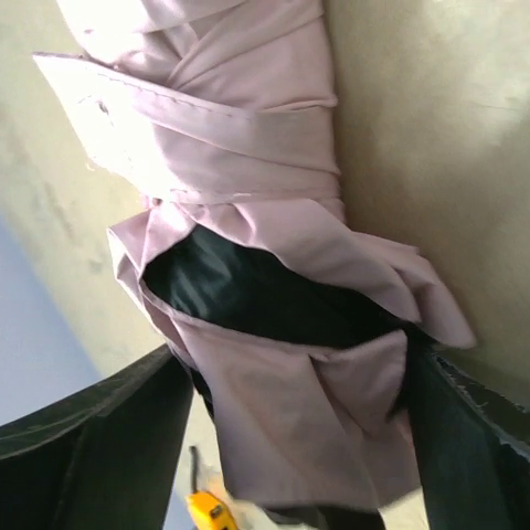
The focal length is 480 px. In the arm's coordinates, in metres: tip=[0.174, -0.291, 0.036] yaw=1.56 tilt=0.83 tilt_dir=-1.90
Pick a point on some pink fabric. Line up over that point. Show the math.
Pink fabric: at (198, 98)
Going straight down, the gripper lands at: (360, 305)
Error right in the image ≈ -0.012 m
Error up in the image ≈ 0.076 m
Image right, in the arm's axes = (cos(yaw), sin(yaw)) = (cos(1.56), sin(1.56)) = (0.011, 1.000)
Image up, in the arm's axes = (-sin(yaw), cos(yaw)) = (-1.000, 0.011)
Move = error right × image right + error up × image up = -0.012 × (0.011, 1.000) + 0.076 × (-1.000, 0.011) = (-0.076, -0.011) m
Goal = tip + move = (0.174, -0.291) + (-0.076, -0.011) = (0.098, -0.302) m
Distance to move = √((-0.076)² + (-0.011)²) = 0.077 m
Already lined up (within 0.02 m)? 0.077 ≥ 0.02, so no
